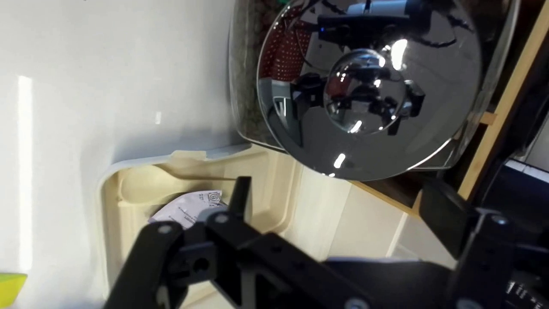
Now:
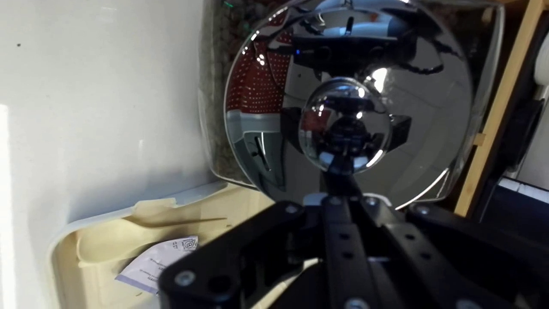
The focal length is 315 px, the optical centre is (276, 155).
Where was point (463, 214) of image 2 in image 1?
[468, 189]
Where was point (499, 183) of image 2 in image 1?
[506, 163]
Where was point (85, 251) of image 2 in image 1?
[125, 191]
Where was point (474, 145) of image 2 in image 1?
[482, 123]
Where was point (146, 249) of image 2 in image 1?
[175, 198]
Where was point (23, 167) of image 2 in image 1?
[80, 109]
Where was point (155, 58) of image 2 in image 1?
[196, 21]
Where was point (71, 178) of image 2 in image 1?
[117, 124]
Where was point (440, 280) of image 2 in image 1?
on the gripper
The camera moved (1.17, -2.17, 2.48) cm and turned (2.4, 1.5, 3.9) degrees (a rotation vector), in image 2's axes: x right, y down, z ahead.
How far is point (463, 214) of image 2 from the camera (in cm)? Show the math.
Match in image 1: (468, 189)
Lens distortion: small
Corrected for the turn = (468, 189) rotated by (-2.4, -1.5, -3.9) degrees = (460, 189)
Parallax in y = 189 - 214 = -25 px
Pixels from centre = 189 - 155 = 34 px
Depth = (focal length · move down - pixels from centre · move ahead) / parallax = (315 · (-2.17) - 34 · 2.48) / (-25) = (-683.55 - 84.32) / (-25) = -767.87 / (-25) = 30.7 cm
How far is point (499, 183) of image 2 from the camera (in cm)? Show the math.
Match in image 1: (506, 163)
Lens distortion: small
Corrected for the turn = (506, 163) rotated by (-2.4, -1.5, -3.9) degrees = (494, 161)
Parallax in y = 161 - 183 = -22 px
Pixels from centre = 161 - 155 = 6 px
Depth = (focal length · move down - pixels from centre · move ahead) / parallax = (315 · (-2.17) - 6 · 2.48) / (-22) = (-683.55 - 14.88) / (-22) = -698.43 / (-22) = 31.7 cm
